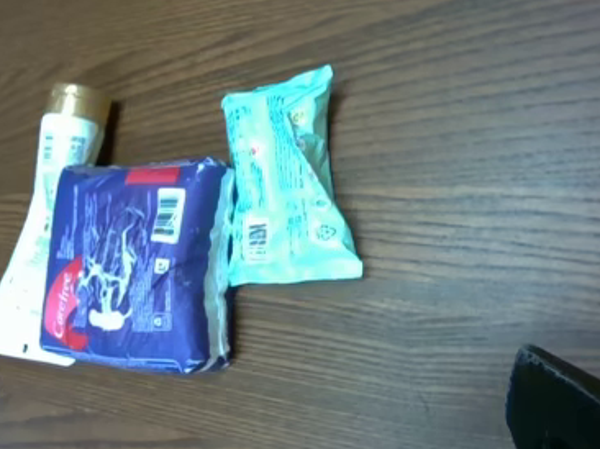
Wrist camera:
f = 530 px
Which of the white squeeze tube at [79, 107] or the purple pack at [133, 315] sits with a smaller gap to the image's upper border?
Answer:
the white squeeze tube
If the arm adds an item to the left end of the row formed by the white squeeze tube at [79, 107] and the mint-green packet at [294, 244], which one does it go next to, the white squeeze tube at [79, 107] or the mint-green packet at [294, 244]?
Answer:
the white squeeze tube
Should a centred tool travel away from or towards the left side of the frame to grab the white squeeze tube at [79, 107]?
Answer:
towards
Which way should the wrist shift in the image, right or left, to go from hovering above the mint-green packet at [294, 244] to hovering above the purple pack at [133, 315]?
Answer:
left
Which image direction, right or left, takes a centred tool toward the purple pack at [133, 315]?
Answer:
left
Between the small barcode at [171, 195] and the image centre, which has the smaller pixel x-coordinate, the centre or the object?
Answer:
the object
